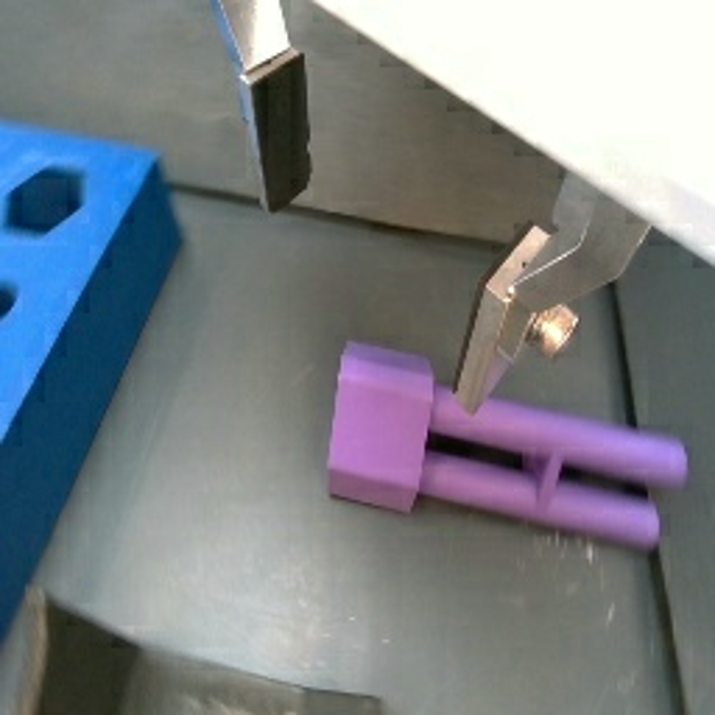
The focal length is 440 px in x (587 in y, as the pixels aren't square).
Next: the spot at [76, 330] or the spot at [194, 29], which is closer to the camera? spot at [76, 330]
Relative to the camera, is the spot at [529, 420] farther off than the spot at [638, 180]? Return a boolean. True
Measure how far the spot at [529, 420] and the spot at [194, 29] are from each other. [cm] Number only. 26.9
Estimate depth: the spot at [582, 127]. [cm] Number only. 6.8
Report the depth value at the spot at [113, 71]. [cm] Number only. 29.3
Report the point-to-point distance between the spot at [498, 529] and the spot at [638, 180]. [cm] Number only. 16.6
